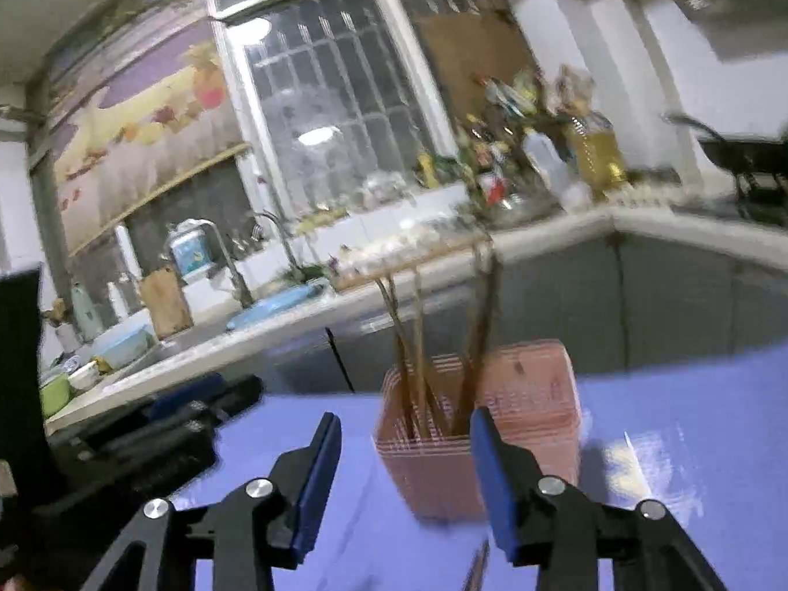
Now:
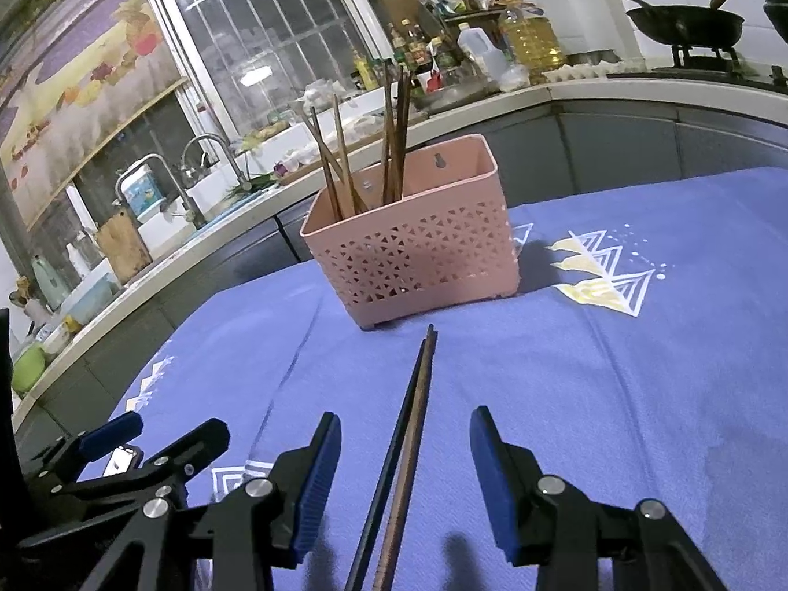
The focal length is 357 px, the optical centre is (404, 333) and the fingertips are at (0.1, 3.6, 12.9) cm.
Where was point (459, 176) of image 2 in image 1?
[535, 386]
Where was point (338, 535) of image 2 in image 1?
out of view
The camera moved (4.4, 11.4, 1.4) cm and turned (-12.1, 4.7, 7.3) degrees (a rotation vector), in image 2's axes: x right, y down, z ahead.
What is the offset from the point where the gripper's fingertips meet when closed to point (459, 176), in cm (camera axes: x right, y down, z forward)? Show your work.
Same point in image 1: (535, 386)
Lens distortion: too large to triangulate
Depth ≈ 31.2 cm
Right of the camera ≈ 5.2 cm
Down from the camera ≈ -14.9 cm
From the fingertips = (right, down, depth) − fingertips = (5.2, -14.9, 31.2) − (0.1, 3.6, 12.9) = (5.1, -18.5, 18.3) cm
Is that point where the fingertips would close? no
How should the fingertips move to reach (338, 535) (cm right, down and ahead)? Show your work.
Same point in image 1: out of view, so can't triangulate
Depth ≈ 18.3 cm
Right of the camera ≈ -3.9 cm
Down from the camera ≈ 11.8 cm
From the fingertips = (right, down, depth) − fingertips = (-3.9, 11.8, 18.3) − (0.1, 3.6, 12.9) = (-4.0, 8.2, 5.4) cm
Is that point where the fingertips would close? no
